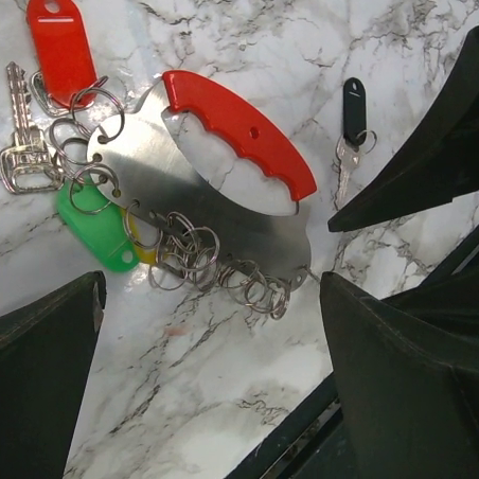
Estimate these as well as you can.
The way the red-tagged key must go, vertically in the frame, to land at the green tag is down.
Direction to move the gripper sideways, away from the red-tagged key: right.
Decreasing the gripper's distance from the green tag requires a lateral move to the left.
